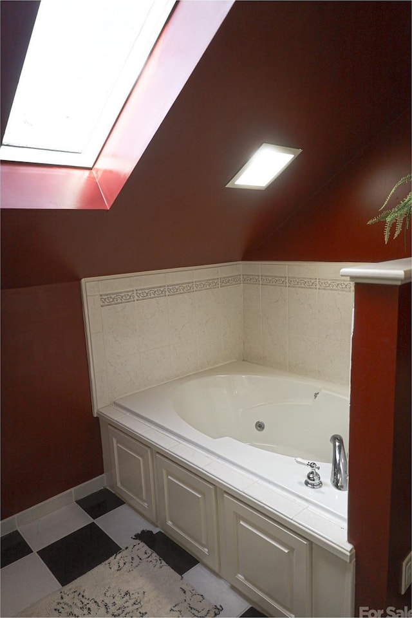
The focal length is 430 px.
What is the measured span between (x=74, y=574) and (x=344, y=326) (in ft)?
6.50

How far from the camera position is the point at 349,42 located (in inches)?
66.0

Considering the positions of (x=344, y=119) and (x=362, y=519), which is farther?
(x=344, y=119)

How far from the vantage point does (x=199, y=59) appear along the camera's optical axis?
1.46 meters

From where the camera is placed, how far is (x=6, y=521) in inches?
92.9

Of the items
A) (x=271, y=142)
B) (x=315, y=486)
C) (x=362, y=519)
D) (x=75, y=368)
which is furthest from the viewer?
(x=75, y=368)

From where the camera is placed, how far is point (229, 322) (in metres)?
3.29

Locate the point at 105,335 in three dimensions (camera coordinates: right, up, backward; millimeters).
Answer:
(-616, -163, -2637)

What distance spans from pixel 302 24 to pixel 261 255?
1732mm

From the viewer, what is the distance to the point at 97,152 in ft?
6.73

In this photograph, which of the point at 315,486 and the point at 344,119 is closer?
the point at 315,486

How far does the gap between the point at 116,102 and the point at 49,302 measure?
111 centimetres

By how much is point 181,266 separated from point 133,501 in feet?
4.90

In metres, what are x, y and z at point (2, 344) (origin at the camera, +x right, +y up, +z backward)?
(-1.06, -0.19, -2.24)

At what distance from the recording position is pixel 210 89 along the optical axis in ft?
5.22

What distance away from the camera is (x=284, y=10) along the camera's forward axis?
142 cm

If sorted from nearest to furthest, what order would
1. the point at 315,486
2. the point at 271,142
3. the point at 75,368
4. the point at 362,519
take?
the point at 362,519 → the point at 315,486 → the point at 271,142 → the point at 75,368

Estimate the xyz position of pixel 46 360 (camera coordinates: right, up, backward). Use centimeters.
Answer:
(-90, -29, -243)

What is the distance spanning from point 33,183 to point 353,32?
145cm

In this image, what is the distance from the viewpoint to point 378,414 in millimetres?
1362

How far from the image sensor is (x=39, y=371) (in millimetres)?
2412

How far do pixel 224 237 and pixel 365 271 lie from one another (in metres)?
1.63

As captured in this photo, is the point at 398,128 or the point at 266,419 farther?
the point at 266,419
